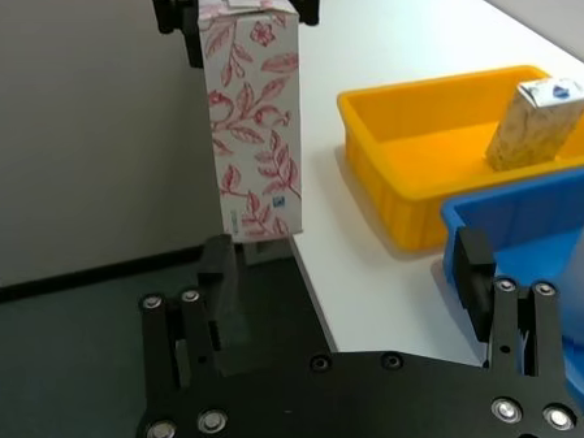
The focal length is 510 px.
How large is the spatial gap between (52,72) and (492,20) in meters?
0.774

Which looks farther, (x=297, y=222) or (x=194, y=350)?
(x=297, y=222)

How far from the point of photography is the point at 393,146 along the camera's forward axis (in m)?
0.569

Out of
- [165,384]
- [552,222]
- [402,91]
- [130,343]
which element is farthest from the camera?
[130,343]

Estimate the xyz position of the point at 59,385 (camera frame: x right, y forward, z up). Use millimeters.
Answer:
(-498, 1149, -356)

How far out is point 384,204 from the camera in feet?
1.549

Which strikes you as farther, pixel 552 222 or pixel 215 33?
pixel 552 222

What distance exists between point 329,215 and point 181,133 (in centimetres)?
66.1

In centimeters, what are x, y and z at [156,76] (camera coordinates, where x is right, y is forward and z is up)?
(-25.8, 97.7, 27.4)

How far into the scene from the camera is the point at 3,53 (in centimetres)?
88.5

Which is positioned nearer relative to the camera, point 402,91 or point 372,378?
point 372,378

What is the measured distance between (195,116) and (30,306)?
2.171ft

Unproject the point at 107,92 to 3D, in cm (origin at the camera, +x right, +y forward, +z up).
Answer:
(-35.0, 97.8, 24.1)

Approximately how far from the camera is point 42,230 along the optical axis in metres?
1.180

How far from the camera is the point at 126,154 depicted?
1087 millimetres

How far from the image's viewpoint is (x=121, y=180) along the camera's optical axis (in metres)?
1.134

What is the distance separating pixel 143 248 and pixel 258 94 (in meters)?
1.166

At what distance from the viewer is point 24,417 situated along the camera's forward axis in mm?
1103

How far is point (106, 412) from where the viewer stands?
1096 millimetres

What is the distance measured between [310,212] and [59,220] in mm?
850

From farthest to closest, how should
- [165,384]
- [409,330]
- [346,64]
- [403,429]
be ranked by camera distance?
[346,64] → [409,330] → [165,384] → [403,429]

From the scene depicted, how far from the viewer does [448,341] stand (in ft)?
1.283

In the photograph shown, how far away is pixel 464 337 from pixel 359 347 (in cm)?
8.2
